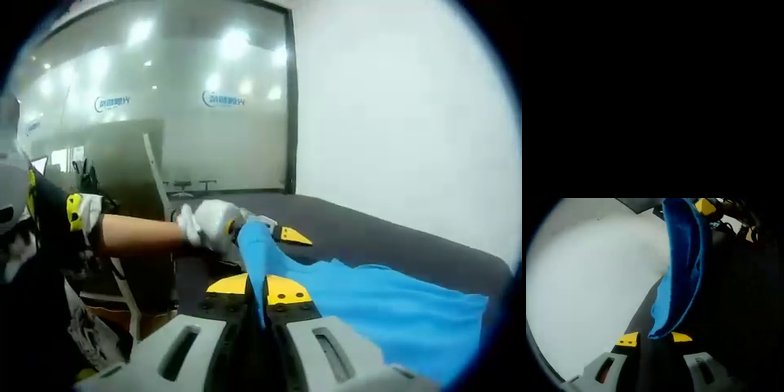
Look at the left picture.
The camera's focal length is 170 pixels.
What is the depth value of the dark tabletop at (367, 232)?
Around 424 millimetres
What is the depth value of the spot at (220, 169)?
Around 947 millimetres
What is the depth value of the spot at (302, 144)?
Around 1008 millimetres
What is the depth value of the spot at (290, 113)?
Around 1024 millimetres
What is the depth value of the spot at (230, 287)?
Around 87 millimetres
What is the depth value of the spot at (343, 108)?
Around 689 millimetres
